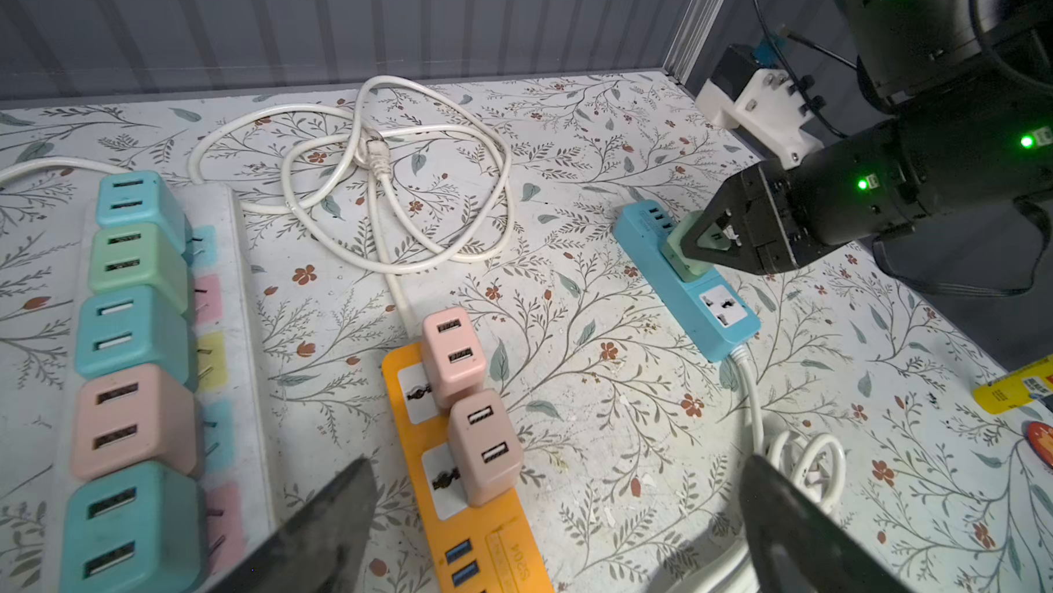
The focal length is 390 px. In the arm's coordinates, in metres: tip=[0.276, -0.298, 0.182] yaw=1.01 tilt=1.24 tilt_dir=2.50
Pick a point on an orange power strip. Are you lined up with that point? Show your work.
Orange power strip: pixel (488, 564)
Where the gripper would land if lowered vertically: (489, 564)
Gap right in the image: about 0.000 m
Gap up in the image: about 0.000 m
Image right, in the arm's axes = (cos(yaw), sin(yaw)) = (cos(1.01), sin(1.01)) = (0.532, 0.847)
Image up, in the arm's axes = (-sin(yaw), cos(yaw)) = (-0.847, 0.532)
Move = gap right * image right + gap up * image up = 0.000 * (0.532, 0.847) + 0.000 * (-0.847, 0.532) = (0.000, 0.000) m
Goal = tip + move = (0.276, -0.298) + (0.000, 0.000) = (0.276, -0.298) m
Distance to move = sqrt(0.000^2 + 0.000^2) = 0.000 m
Lined up (within 0.02 m)? 0.000 < 0.02, so yes
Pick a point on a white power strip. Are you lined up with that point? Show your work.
White power strip: pixel (237, 479)
Where the gripper would land if lowered vertically: (489, 564)
Gap right in the image: about -0.127 m
Gap up in the image: about 0.028 m
Image right, in the arm's axes = (cos(yaw), sin(yaw)) = (cos(1.01), sin(1.01)) = (0.532, 0.847)
Image up, in the arm's axes = (-sin(yaw), cos(yaw)) = (-0.847, 0.532)
Move = gap right * image right + gap up * image up = -0.127 * (0.532, 0.847) + 0.028 * (-0.847, 0.532) = (-0.091, -0.093) m
Goal = tip + move = (0.276, -0.298) + (-0.091, -0.093) = (0.185, -0.391) m
Distance to move = sqrt((-0.091)^2 + (-0.093)^2) = 0.130 m
Lined up (within 0.02 m)? 0.130 >= 0.02, so no
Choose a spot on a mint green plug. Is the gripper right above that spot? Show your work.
Mint green plug: pixel (133, 257)
Where the gripper would land if lowered vertically: (489, 564)
Gap right in the image: about -0.200 m
Gap up in the image: about 0.107 m
Image right, in the arm's axes = (cos(yaw), sin(yaw)) = (cos(1.01), sin(1.01)) = (0.532, 0.847)
Image up, in the arm's axes = (-sin(yaw), cos(yaw)) = (-0.847, 0.532)
Move = gap right * image right + gap up * image up = -0.200 * (0.532, 0.847) + 0.107 * (-0.847, 0.532) = (-0.197, -0.112) m
Goal = tip + move = (0.276, -0.298) + (-0.197, -0.112) = (0.079, -0.410) m
Distance to move = sqrt((-0.197)^2 + (-0.112)^2) = 0.227 m
Lined up (within 0.02 m)? 0.227 >= 0.02, so no
